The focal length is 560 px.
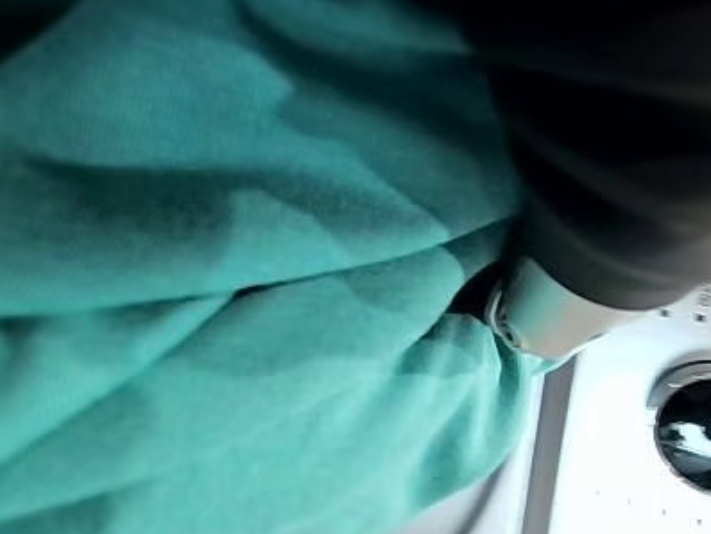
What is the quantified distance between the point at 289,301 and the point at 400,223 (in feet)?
0.059

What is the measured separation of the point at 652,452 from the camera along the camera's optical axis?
0.251 m

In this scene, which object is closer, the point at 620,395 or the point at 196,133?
the point at 196,133

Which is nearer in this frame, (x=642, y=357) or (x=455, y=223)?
(x=455, y=223)

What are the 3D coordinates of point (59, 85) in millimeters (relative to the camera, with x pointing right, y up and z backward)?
(-38, 23, -74)

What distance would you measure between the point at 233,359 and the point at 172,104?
0.108ft

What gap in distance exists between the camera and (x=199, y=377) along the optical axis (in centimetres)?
7.3

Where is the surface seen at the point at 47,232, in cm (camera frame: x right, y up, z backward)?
(-4.1, 0.5, -7.8)

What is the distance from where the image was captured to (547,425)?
27.0cm

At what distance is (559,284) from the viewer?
84mm

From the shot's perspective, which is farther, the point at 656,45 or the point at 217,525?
the point at 217,525

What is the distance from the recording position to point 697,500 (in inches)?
9.66

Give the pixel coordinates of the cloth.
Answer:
[158, 271]

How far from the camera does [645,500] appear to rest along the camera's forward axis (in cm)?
25.5

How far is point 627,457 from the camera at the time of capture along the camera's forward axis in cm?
25.6

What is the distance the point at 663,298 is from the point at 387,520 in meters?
0.068

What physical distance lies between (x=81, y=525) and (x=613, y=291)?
8.1 cm

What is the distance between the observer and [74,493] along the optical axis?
0.074 meters
